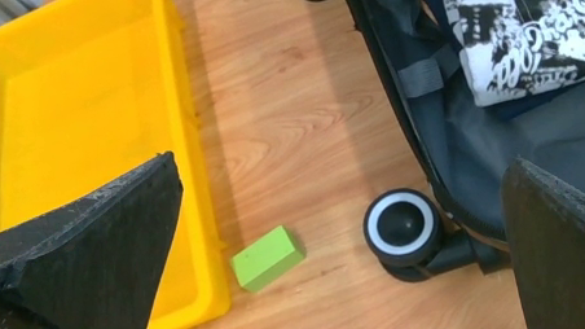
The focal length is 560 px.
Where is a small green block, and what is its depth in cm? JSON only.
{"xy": [272, 254], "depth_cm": 42.1}
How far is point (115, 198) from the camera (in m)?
0.11
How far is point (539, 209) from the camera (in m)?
0.12
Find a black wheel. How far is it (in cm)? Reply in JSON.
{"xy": [401, 227], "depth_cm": 37.6}
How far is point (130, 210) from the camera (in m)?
0.11
